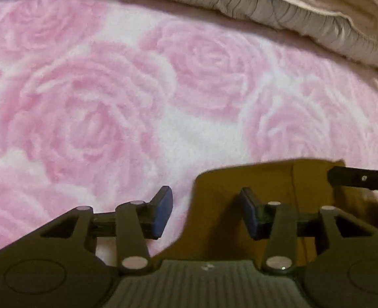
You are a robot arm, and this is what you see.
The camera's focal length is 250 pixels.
[request] depth from camera for the brown garment near (280, 184)
Report lengths in inches. Number only.
[reply] 6.5
[request] How much distance separates the camera from the surface at (90, 152) in inches? Number only.
[reply] 5.2
[request] So how far away from us is the pink rose blanket near (82, 108) in this picture in inches? Number only.
[reply] 5.4
[request] How much distance lies between the brown garment near (280, 184) and the pink rose blanket near (82, 108), point to point in inches? Number only.
[reply] 5.6
[request] depth from camera for the surface at (315, 148)
Report lengths in inches. Number only.
[reply] 8.1
[request] Can you tell how far the surface at (95, 281) is from the camera in inches? Number only.
[reply] 2.2
[request] Estimate depth: the surface at (62, 259). Report lengths in inches. Number only.
[reply] 2.4
[request] I'm wondering how far the surface at (195, 1) is from the surface at (62, 259). Report lengths in inches. Number only.
[reply] 9.5
